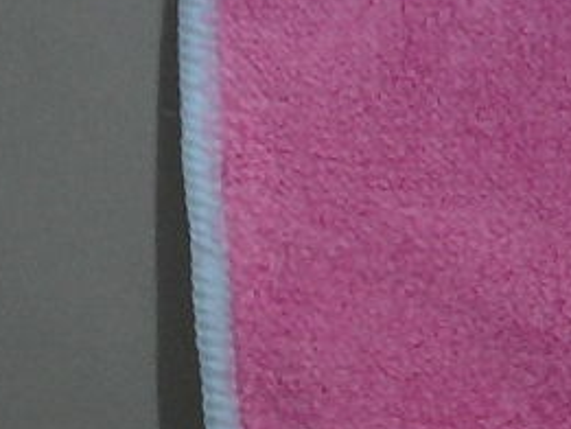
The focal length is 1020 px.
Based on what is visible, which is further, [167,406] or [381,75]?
[381,75]

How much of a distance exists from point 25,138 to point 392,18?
0.229 ft

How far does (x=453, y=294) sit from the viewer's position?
0.177m

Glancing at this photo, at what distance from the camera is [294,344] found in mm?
169

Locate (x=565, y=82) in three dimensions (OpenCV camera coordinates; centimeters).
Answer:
(5.3, -2.5, 19.4)

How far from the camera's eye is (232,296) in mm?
170

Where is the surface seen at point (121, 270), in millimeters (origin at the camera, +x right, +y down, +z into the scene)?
(-27, 9, 171)

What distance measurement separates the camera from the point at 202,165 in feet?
0.573

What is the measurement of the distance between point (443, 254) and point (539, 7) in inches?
2.13

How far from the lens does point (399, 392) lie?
0.170 meters

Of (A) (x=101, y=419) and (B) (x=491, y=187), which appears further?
(B) (x=491, y=187)

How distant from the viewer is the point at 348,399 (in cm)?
16.8

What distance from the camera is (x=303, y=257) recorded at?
0.571 feet

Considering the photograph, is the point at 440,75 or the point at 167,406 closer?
the point at 167,406

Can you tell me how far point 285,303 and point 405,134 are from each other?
39 millimetres

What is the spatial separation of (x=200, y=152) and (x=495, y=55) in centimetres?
6.0

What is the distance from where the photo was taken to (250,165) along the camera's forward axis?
0.177 metres

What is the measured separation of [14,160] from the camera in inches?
6.78

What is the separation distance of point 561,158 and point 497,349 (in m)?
0.039

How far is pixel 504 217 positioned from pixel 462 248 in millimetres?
10

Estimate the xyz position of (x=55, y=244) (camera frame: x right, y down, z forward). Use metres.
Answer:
(-0.038, 0.005, 0.170)
